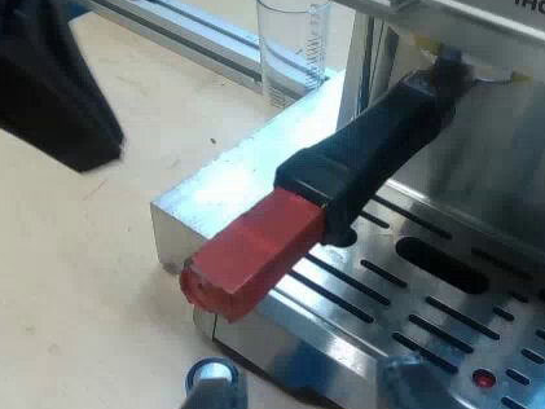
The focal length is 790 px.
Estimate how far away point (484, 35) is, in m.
0.258
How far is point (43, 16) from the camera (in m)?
0.279
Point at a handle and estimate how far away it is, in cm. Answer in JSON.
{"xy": [363, 166], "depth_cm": 26.6}
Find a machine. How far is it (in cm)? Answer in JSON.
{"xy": [544, 179], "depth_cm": 40.8}
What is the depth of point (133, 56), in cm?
67.4
